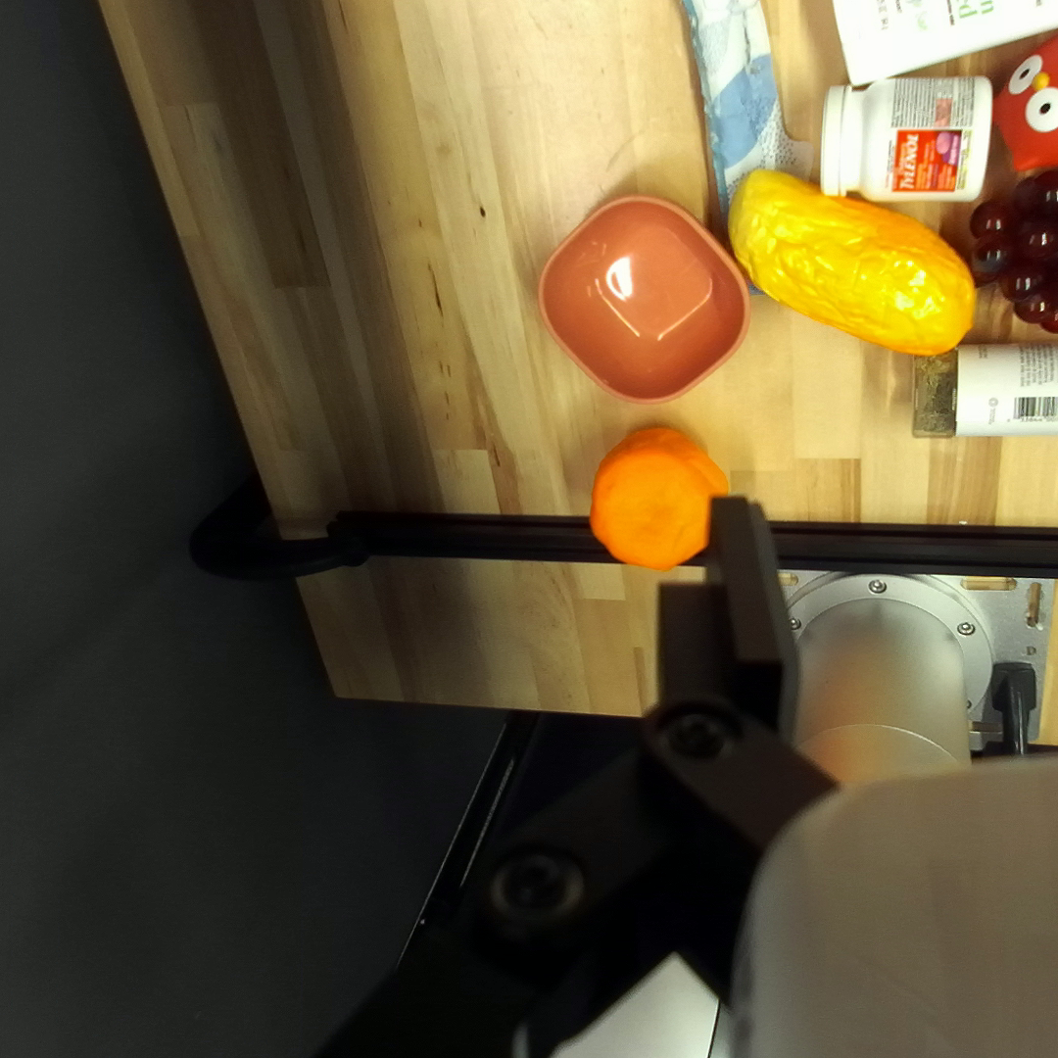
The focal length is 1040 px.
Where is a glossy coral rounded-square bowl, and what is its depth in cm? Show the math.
Location: (640, 280)
Opposite edges: (577, 227), (711, 371)
Size in the image = sqrt((711 - 577)**2 + (371 - 227)**2) = 197 px
Real size ~ 9.5 cm
Depth = focal length * real size / size in the image = 1040 * 9.5 / 197 = 50.2 cm
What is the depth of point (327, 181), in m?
0.535
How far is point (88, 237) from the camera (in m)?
0.553
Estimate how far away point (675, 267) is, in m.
0.506
